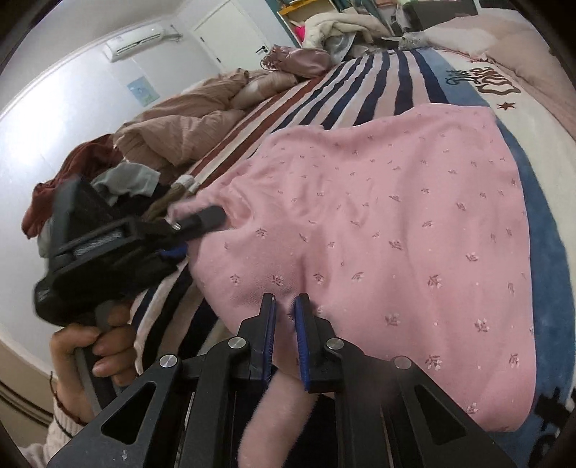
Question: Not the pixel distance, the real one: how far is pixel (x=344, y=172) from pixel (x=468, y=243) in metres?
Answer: 0.123

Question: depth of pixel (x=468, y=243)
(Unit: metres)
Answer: 0.089

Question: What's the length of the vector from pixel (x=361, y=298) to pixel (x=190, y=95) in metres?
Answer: 0.844

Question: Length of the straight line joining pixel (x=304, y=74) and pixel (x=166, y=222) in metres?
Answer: 0.953

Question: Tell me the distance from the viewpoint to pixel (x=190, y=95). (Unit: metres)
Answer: 0.613

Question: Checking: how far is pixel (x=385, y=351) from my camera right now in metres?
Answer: 0.088

